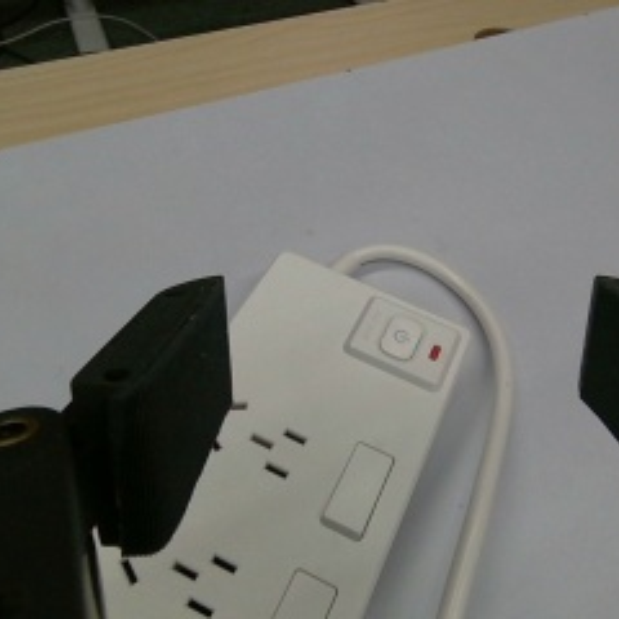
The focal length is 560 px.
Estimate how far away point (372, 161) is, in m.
0.30
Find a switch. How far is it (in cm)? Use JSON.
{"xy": [349, 506], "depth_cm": 17.6}
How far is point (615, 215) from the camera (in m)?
0.30
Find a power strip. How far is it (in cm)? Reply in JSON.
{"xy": [346, 359], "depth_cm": 20.5}
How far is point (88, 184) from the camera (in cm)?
26.9
